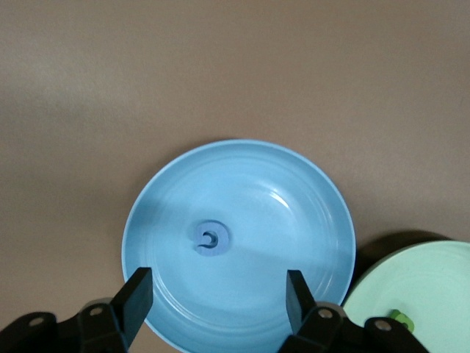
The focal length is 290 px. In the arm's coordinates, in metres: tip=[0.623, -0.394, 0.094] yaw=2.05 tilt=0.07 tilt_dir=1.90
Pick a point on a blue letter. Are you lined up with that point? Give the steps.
Blue letter: pixel (212, 237)
Going straight down, the gripper lands at: (218, 241)
Error right in the image ≈ -0.006 m
Error up in the image ≈ 0.002 m
Image right, in the arm's axes = (cos(yaw), sin(yaw)) = (cos(2.05), sin(2.05)) = (-0.461, 0.887)
Image up, in the arm's axes = (-sin(yaw), cos(yaw)) = (-0.887, -0.461)
Move = error right · image right + error up · image up = -0.006 · (-0.461, 0.887) + 0.002 · (-0.887, -0.461) = (0.001, -0.006) m
New position = tip + move = (0.623, -0.394) + (0.001, -0.006) = (0.624, -0.400) m
Length of the move = √(0.001² + (-0.006)²) = 0.006 m
Lined up (within 0.02 m)? 0.006 < 0.02, so yes
